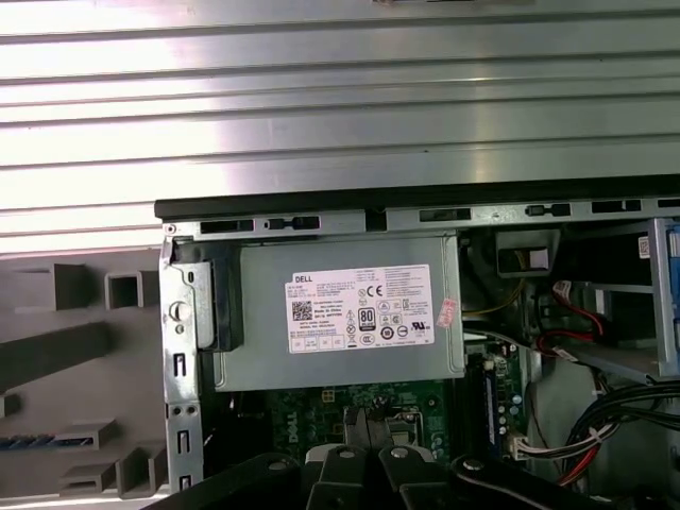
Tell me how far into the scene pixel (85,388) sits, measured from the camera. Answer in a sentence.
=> The camera sees pixel (85,388) at a depth of 14.5 inches.
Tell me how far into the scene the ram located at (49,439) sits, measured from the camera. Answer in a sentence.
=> The camera sees the ram located at (49,439) at a depth of 13.9 inches.
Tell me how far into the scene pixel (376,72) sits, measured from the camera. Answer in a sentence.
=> The camera sees pixel (376,72) at a depth of 15.2 inches.
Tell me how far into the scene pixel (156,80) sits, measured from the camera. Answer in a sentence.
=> The camera sees pixel (156,80) at a depth of 15.1 inches.
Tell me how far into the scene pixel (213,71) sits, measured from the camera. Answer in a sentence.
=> The camera sees pixel (213,71) at a depth of 15.1 inches.
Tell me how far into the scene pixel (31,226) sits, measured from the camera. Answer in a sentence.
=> The camera sees pixel (31,226) at a depth of 14.9 inches.
